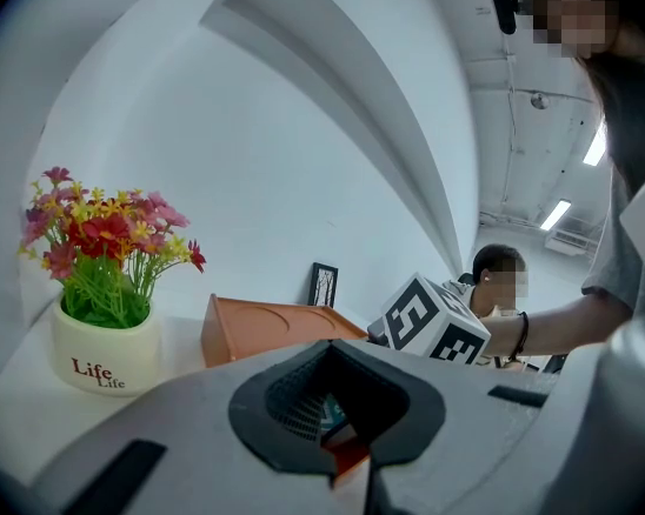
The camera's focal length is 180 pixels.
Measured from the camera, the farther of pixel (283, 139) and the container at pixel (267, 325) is pixel (283, 139).
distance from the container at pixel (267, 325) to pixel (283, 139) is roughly 0.421 m
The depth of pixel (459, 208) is 1.254 m.
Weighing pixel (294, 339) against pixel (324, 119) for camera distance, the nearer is pixel (294, 339).
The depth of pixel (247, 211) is 0.392 m.
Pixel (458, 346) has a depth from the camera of 0.104 m.
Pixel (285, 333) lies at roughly 0.242 m from the camera.
